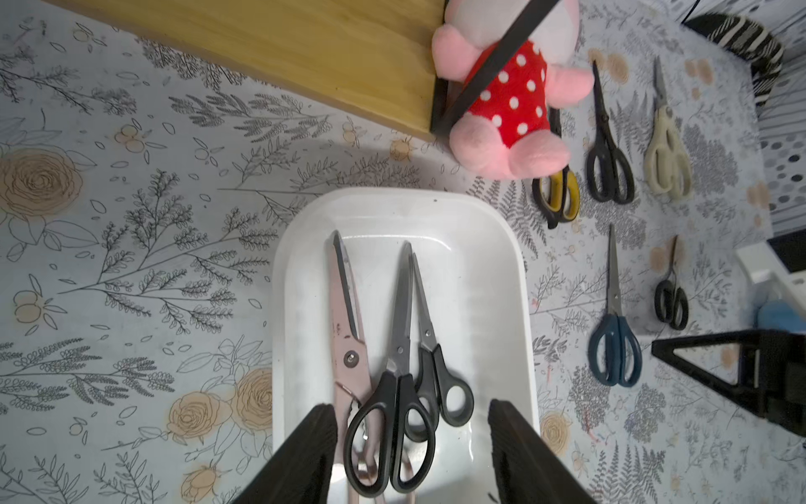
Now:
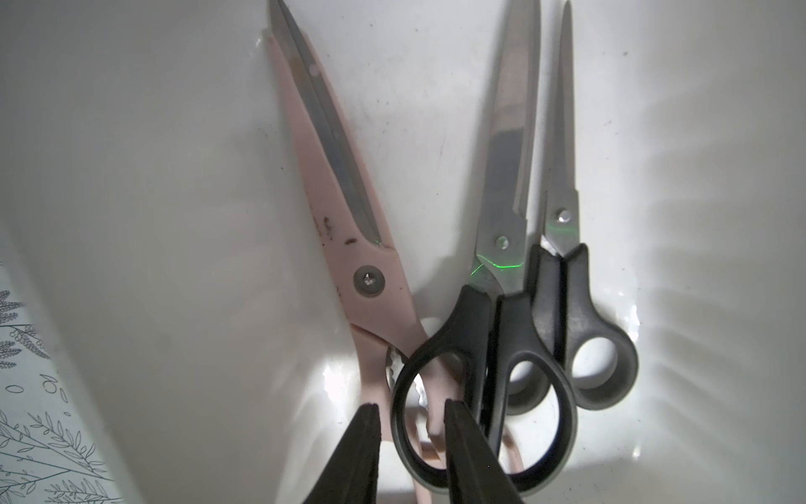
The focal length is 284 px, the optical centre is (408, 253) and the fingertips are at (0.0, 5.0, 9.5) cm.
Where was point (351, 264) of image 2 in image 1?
[345, 349]
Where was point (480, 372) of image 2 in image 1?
[391, 417]
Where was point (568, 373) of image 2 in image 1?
[439, 409]
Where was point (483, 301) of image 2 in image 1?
[392, 378]
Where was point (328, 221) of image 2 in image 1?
[338, 325]
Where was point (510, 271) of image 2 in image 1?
[404, 363]
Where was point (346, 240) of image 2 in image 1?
[345, 336]
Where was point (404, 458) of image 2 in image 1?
[350, 475]
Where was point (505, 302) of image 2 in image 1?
[402, 379]
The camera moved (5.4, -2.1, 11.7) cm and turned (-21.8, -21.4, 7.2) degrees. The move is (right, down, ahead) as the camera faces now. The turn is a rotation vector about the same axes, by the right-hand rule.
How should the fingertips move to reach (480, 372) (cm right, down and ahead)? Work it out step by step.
Match in image 1: (391, 417)
Lens distortion: small, but non-square pixels can throw off triangulation
Depth ~ 10.3 cm
Right of the camera ~ 2.6 cm
Down from the camera ~ 4.1 cm
Offset = (right, down, depth) - fingertips = (2.6, 4.1, 10.3) - (0.0, 5.0, 9.5) = (2.6, -0.9, 0.8) cm
Would closing now pinch that exact spot? maybe
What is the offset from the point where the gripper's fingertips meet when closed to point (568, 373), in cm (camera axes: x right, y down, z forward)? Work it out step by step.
Match in image 1: (439, 409)
Lens distortion: small, but non-square pixels can throw off triangulation
Depth ~ 10.8 cm
Right of the camera ~ 6.1 cm
Down from the camera ~ 4.3 cm
Offset = (right, down, depth) - fingertips = (6.1, 4.3, 10.8) - (0.0, 5.0, 9.5) = (6.1, -0.7, 1.3) cm
Would closing now pinch that exact spot? no
